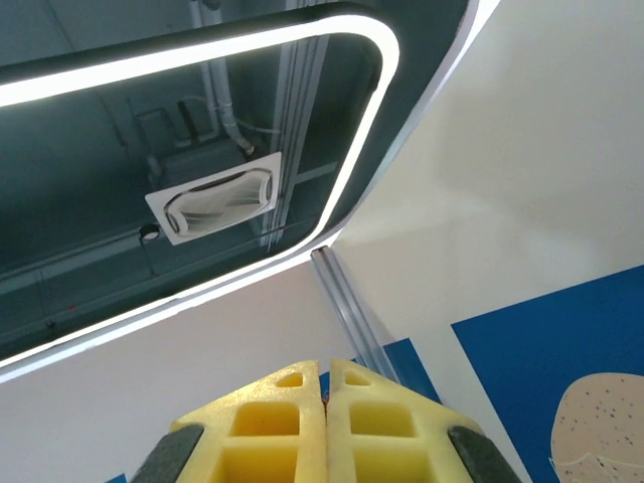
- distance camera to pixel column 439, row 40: 2.4 m
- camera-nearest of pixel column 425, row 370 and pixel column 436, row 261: pixel column 436, row 261
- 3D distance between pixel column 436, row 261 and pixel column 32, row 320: 4.1 m
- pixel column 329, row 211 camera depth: 3.7 m
